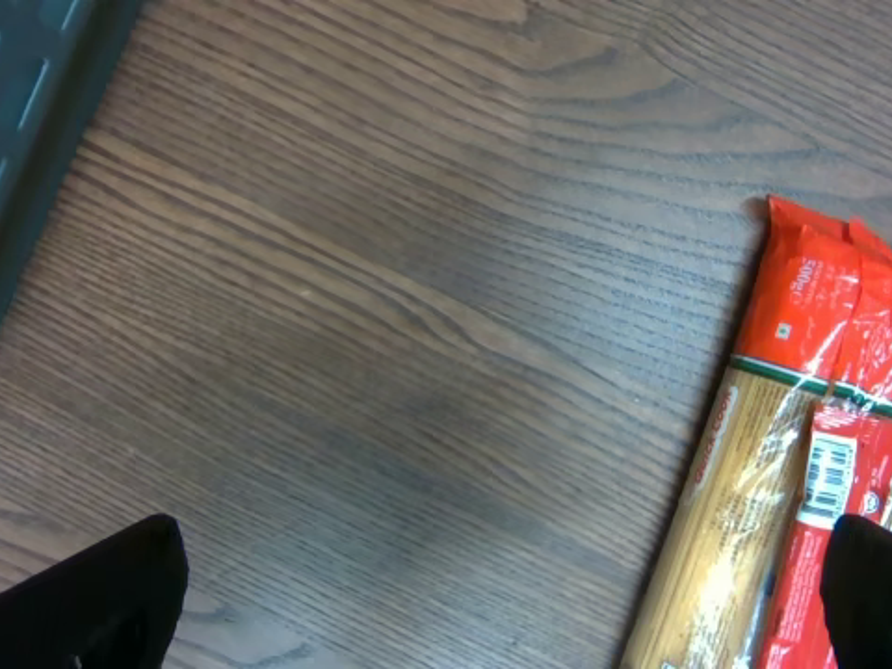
How far from the camera would you say the pasta packet at (857, 327) is?
[a] 31.1 centimeters
[b] 44.9 centimeters
[c] 14.9 centimeters
[d] 21.5 centimeters
[d] 21.5 centimeters
Sideways, where's the pasta packet at (857, 327) compared to the fingertips?
[a] right 13.1 centimeters
[b] left 13.1 centimeters
[a] right 13.1 centimeters
